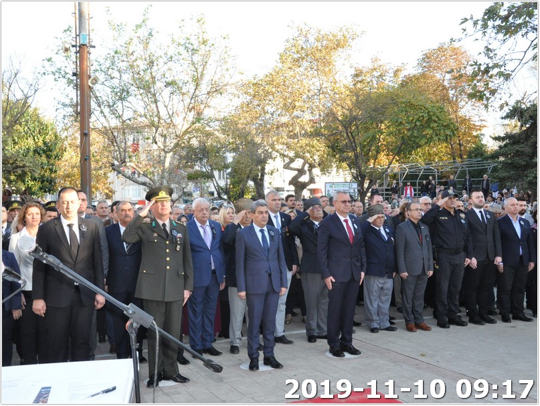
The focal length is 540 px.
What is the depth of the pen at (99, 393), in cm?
294.3
